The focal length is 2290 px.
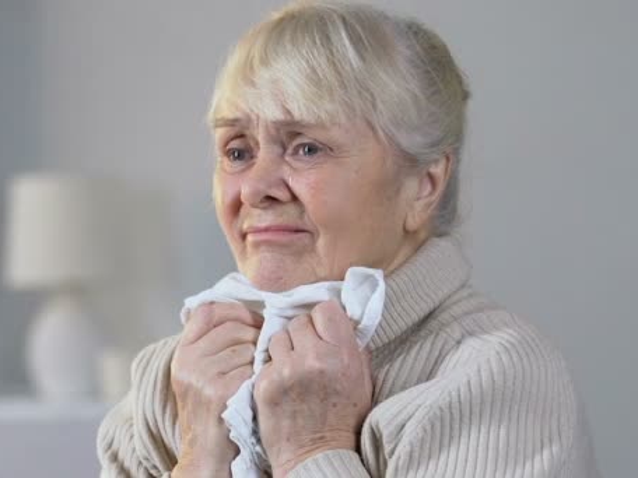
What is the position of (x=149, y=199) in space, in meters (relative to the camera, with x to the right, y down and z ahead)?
(-0.54, -0.13, 7.20)

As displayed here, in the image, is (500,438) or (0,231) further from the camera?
(0,231)

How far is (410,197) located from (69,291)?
4.22 m

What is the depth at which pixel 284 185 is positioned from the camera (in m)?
2.72

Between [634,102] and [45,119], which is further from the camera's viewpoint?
[45,119]

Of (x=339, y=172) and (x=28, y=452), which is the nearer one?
(x=339, y=172)

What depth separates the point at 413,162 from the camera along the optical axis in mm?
2824

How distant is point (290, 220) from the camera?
2.74 meters

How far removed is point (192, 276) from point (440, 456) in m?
4.68

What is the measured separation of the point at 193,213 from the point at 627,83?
153 centimetres

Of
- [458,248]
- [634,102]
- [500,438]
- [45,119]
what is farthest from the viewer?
[45,119]

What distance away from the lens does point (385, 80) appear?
271 centimetres

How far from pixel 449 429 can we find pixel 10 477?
14.1 ft

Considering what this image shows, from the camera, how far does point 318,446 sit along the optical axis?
8.36ft

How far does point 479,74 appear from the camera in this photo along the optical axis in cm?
652

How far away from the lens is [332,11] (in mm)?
2782

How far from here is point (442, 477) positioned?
2454 mm

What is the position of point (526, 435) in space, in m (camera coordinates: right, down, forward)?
(0.22, 0.21, 2.48)

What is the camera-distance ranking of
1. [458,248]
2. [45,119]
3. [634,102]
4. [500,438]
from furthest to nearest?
[45,119] → [634,102] → [458,248] → [500,438]

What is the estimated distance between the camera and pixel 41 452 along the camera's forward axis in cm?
656

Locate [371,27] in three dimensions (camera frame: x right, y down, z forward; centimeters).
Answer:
(6, -25, 275)

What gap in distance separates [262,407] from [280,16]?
52 cm

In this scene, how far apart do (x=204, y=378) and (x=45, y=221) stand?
4.12 meters
